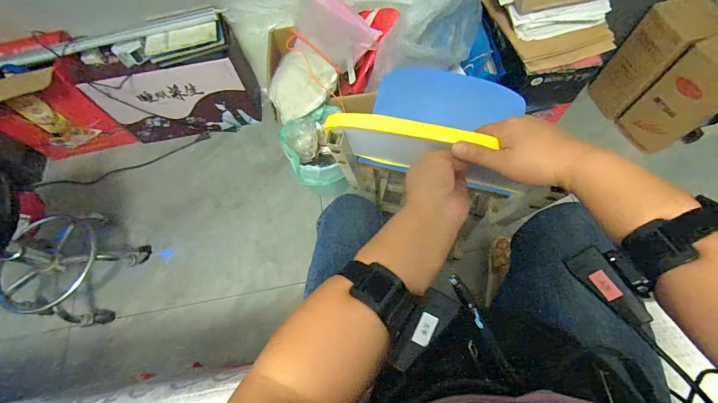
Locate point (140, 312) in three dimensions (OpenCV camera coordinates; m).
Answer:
(-0.673, 0.344, 1.031)

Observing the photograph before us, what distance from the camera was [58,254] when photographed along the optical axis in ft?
3.328

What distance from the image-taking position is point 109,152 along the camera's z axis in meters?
1.123

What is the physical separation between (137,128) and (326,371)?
1.359 meters

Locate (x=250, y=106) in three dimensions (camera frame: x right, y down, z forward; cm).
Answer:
(-41.7, -36.4, 128.4)

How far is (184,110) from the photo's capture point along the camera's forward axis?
3.959ft

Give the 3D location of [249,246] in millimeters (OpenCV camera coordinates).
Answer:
(-341, 140, 1043)

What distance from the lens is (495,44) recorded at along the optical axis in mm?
1051

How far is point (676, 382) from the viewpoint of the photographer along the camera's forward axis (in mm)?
382

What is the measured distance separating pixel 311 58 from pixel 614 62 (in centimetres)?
104.2

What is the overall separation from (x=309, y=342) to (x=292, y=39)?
42.41 inches

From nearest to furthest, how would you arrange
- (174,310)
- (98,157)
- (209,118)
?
(174,310), (98,157), (209,118)

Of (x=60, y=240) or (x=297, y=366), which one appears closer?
(x=297, y=366)

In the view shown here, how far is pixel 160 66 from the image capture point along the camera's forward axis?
103.9cm

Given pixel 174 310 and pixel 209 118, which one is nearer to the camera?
pixel 174 310

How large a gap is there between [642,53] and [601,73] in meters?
0.161

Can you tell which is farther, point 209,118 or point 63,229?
point 209,118

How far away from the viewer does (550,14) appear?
847 millimetres

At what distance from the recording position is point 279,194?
3.674ft

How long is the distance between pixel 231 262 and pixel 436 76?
0.801 meters

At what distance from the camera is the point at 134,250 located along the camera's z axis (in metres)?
1.107

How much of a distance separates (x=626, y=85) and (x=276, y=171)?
48.25 inches

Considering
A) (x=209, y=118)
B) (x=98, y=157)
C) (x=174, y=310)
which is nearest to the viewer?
(x=174, y=310)
